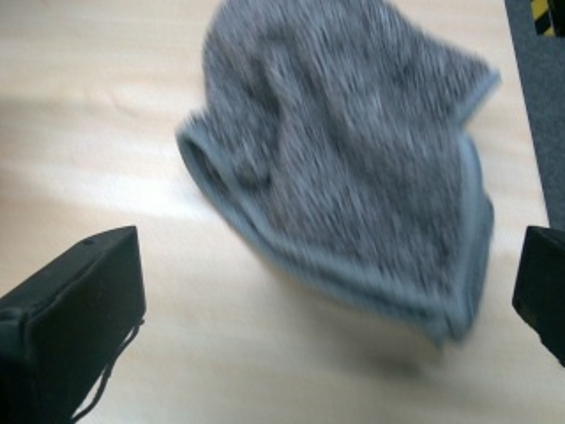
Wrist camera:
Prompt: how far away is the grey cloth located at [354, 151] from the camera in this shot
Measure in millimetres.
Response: 131 millimetres

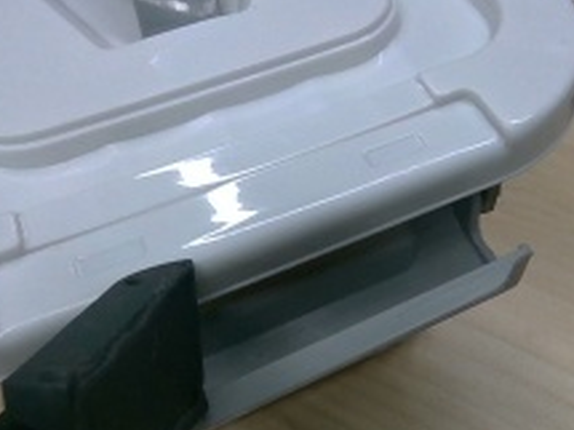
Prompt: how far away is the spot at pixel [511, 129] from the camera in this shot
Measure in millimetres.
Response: 92 millimetres

